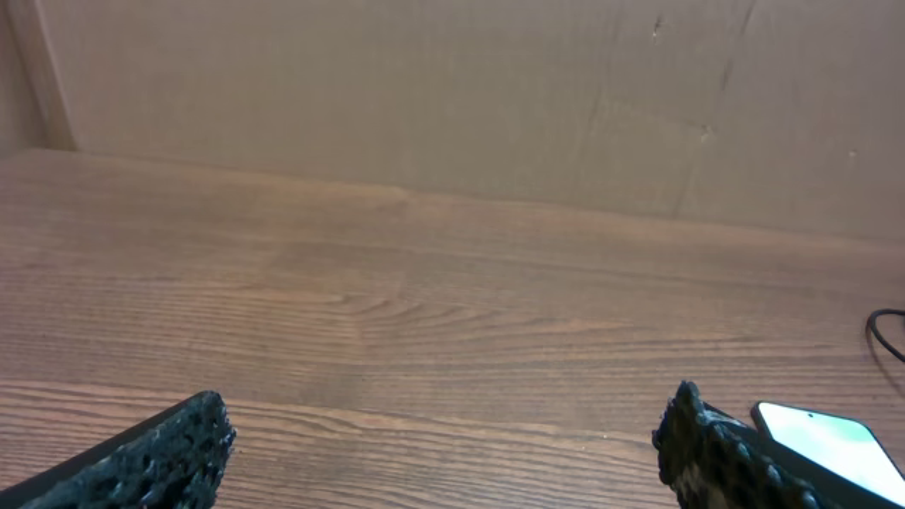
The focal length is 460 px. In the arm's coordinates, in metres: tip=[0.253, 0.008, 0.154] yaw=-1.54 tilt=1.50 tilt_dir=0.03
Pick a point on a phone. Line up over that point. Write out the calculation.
Phone: pixel (830, 439)
Spot straight below the gripper: below the image
Gap right in the image ≈ 0.275 m
Gap up in the image ≈ 0.141 m
Image right, in the arm's axes = (cos(yaw), sin(yaw)) = (cos(-1.54), sin(-1.54)) = (0.031, -1.000)
Image up, in the arm's axes = (-sin(yaw), cos(yaw)) = (1.000, 0.031)
Move = gap right * image right + gap up * image up = 0.275 * (0.031, -1.000) + 0.141 * (1.000, 0.031) = (0.150, -0.271) m
New position = tip + move = (0.253, 0.008) + (0.150, -0.271) = (0.403, -0.263) m
Distance to move = sqrt(0.150^2 + (-0.271)^2) = 0.310 m
Already lined up (within 0.02 m)? 0.310 >= 0.02, so no
